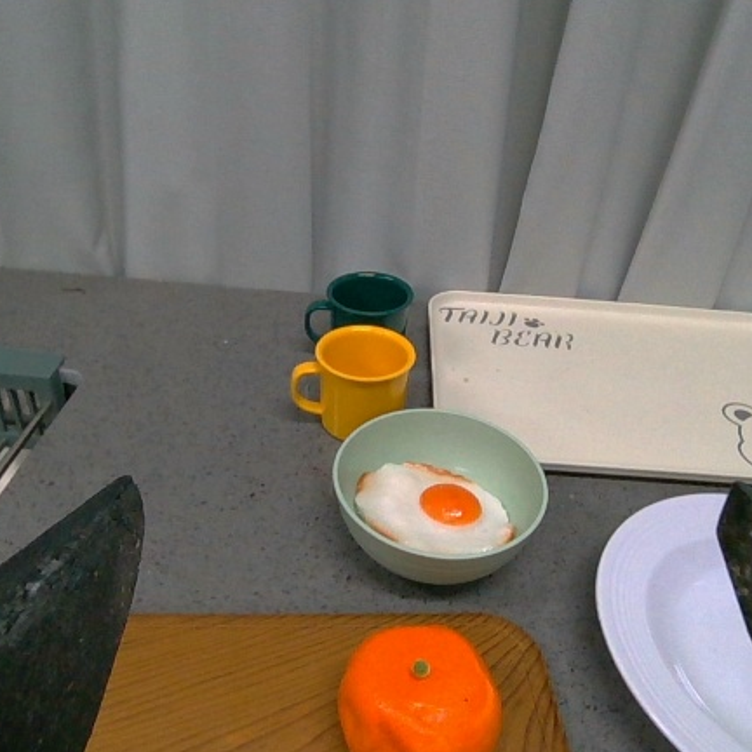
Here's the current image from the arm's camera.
How far from the tips of my gripper is the orange near (x=420, y=704)? Answer in centimeters. A rough figure will do. Format: JSON
=> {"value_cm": 23}
I want to know the distance between the gripper fingertips and the bowl near (x=437, y=563). Answer in centimeters. A rough figure will do. Format: JSON
=> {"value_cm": 30}
How far forward of the tool tip is the plate near (x=679, y=629), along the tool axis? Answer in centimeters. A rough figure will do. Format: JSON
=> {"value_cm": 20}
Relative to the gripper, how far over to the left or right is the plate near (x=679, y=629)? Answer in centimeters. A rough figure will do. Format: JSON Positive means right.
=> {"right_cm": 18}
In image space from the wrist cam, does the gripper go up or down toward the plate near (x=679, y=629)? Format: JSON
=> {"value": "down"}
